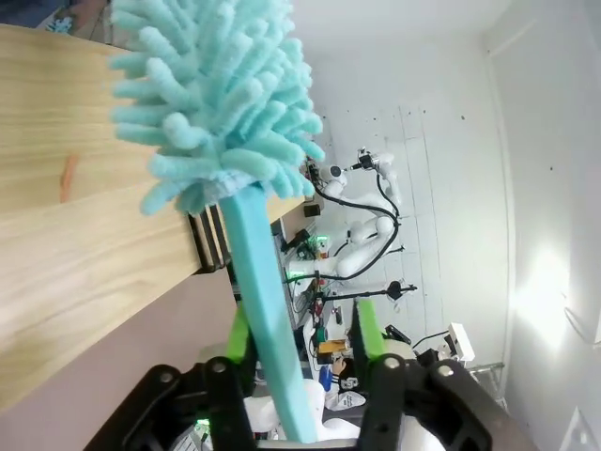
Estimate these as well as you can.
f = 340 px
(1) What depth would a depth sensor at the camera report for the surface at [433, 292]? Use a full sentence.
Solution: Judging by eye, the surface at [433, 292] is 3.45 metres from the camera.
(2) Estimate the distance from the camera to the top board at [56, 244]. Use a full sentence.
Solution: Along the camera's viewing axis, the top board at [56, 244] is 0.15 metres out.
(3) Answer this for the image: the surface at [130, 195] closer to the camera than the surface at [350, 42]?
Solution: Yes
(4) Distance from camera to the surface at [315, 62]: does it exceed 5 metres?
Solution: No
(5) Which lies at a shorter distance from the camera: the surface at [522, 417] or the surface at [581, 340]? Use a full sentence.
Solution: Of the two, the surface at [522, 417] and the surface at [581, 340], the one nearest the camera is the surface at [581, 340].
(6) Guess how far the surface at [430, 122] is from the lens. Use a full sentence.
Solution: The surface at [430, 122] lies at roughly 3.00 metres from the camera.
